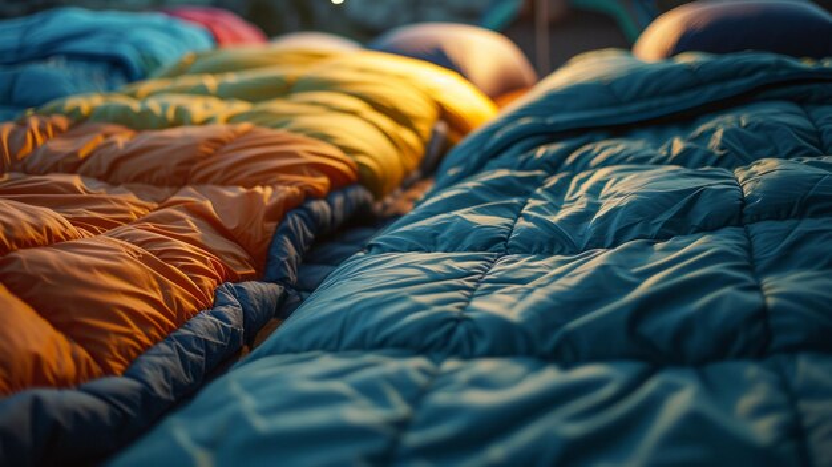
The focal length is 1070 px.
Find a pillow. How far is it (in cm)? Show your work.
Location: (464, 53)
Edge pixels: (383, 35), (536, 75)
Size in pixels = √((536 - 383)² + (75 - 35)²) = 158 px
Physical size ≈ 42.0 cm
Distance = focal length · physical size / size in pixels = 1070 · 42.0 / 158 = 284.4 cm
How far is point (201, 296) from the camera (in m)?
1.573
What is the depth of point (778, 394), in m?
1.283
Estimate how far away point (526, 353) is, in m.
1.377
